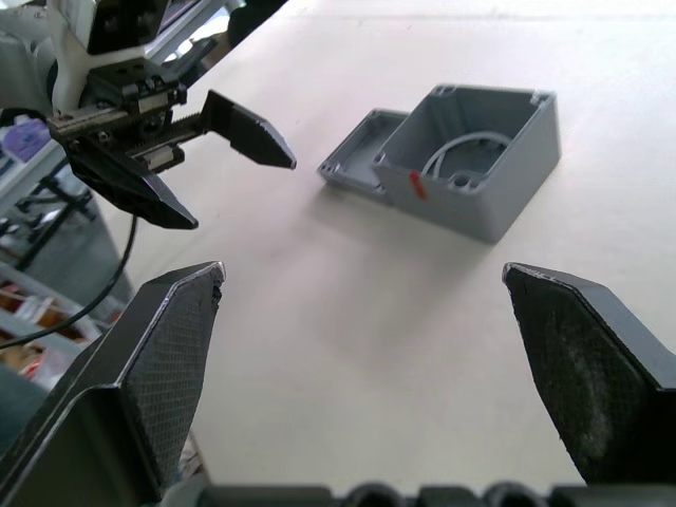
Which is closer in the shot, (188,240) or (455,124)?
(455,124)

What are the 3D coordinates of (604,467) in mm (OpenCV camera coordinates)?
(44, 36, 67)

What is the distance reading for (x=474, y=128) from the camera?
262 mm

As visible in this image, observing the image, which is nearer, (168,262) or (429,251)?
(429,251)

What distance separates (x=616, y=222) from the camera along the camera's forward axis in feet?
0.63

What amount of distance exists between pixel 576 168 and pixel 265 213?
235 mm

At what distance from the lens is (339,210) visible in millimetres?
306

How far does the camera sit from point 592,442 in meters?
0.07

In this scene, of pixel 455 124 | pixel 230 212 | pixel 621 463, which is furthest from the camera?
pixel 230 212

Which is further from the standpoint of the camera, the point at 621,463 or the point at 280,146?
the point at 280,146

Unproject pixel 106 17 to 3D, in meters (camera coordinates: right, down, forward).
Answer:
(-0.117, -0.118, 0.204)

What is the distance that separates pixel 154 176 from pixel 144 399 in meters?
0.17

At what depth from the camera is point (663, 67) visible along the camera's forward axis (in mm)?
231

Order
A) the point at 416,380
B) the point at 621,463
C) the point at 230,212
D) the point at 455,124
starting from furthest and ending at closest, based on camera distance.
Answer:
1. the point at 230,212
2. the point at 455,124
3. the point at 416,380
4. the point at 621,463

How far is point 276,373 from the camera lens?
24.4 centimetres

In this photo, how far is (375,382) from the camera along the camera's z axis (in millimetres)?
208

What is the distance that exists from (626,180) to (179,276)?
217 millimetres

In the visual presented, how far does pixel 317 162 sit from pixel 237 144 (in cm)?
10.5

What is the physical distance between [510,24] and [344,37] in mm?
221

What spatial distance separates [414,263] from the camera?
0.24 meters

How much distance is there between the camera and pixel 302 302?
0.27 metres

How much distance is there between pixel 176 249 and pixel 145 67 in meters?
0.19

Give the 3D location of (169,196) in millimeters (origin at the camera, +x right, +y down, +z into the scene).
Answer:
(-83, -27, 202)
